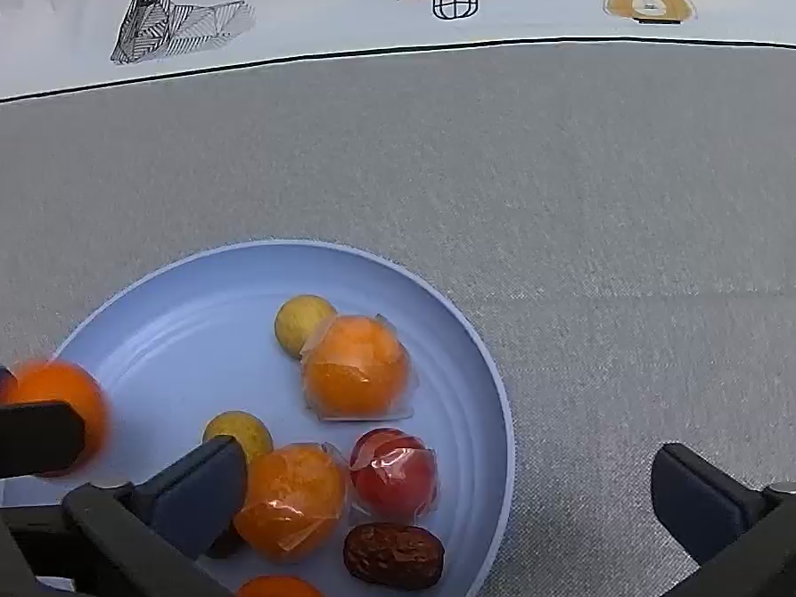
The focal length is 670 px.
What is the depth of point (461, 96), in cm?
38.0
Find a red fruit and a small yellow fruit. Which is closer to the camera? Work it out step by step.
Red fruit: at (393, 467), depth ≈ 21.1 cm
Small yellow fruit: at (304, 314), depth ≈ 25.9 cm
Depths: 21.1 < 25.9
Closer to the camera: red fruit
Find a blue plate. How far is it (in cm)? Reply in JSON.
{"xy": [185, 347], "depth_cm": 27.4}
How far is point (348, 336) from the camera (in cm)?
23.5
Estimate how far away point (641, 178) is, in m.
0.325
